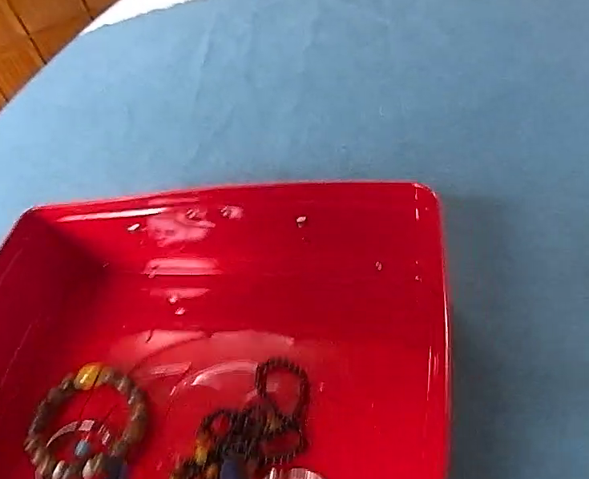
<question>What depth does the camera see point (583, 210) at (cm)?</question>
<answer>The camera is 30.0 centimetres from point (583, 210).</answer>
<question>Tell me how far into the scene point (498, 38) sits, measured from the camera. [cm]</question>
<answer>It's about 50.5 centimetres away.</answer>
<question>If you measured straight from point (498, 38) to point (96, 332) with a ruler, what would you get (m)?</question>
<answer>Somewhere around 0.520 metres.</answer>
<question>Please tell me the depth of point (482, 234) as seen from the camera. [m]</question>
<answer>It's 0.296 metres away.</answer>
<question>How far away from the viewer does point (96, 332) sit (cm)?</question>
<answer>Maybe 28.7 centimetres.</answer>
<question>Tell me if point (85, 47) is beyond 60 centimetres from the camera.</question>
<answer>Yes.</answer>
